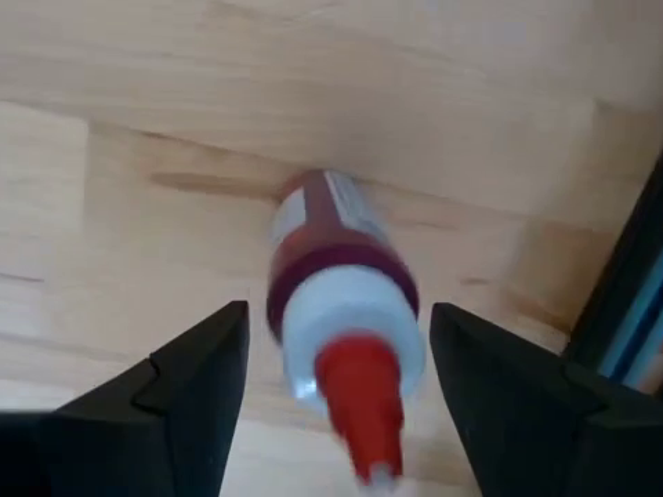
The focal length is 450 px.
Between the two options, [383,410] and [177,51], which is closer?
[383,410]

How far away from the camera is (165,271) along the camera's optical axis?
0.576ft

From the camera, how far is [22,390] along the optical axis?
0.190 metres

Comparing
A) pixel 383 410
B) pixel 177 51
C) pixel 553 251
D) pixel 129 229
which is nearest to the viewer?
pixel 383 410

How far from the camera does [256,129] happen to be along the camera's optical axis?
0.521 feet

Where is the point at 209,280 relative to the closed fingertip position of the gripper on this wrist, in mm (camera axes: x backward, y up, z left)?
(-69, 5, 53)

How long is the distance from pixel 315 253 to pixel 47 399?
0.172m

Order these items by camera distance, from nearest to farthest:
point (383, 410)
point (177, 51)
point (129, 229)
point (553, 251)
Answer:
point (383, 410) < point (177, 51) < point (129, 229) < point (553, 251)

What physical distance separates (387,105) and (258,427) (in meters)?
0.153

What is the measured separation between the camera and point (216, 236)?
0.172 meters

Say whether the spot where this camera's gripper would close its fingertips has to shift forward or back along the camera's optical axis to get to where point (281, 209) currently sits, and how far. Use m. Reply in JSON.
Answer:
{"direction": "forward", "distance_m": 0.044}

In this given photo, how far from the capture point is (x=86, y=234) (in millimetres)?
167

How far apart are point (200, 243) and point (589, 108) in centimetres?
15.2

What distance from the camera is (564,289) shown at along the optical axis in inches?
7.71

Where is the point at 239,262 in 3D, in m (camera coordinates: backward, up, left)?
(-0.178, -0.006, 0.037)

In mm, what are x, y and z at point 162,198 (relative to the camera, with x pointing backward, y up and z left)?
(-165, 19, 64)

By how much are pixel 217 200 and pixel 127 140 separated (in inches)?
1.50

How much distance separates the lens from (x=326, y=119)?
0.526 feet

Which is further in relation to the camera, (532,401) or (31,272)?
(31,272)

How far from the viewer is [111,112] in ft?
0.497

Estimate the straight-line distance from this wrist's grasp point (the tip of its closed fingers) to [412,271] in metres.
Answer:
0.083

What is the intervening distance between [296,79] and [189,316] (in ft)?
0.339

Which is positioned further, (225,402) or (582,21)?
(582,21)

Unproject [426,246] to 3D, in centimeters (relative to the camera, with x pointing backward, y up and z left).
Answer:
(-18.3, 0.1, -3.7)

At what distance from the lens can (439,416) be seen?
0.217m

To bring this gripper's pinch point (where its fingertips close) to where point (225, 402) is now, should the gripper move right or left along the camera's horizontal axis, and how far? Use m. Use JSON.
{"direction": "left", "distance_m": 0.023}

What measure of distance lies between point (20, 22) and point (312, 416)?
192 mm
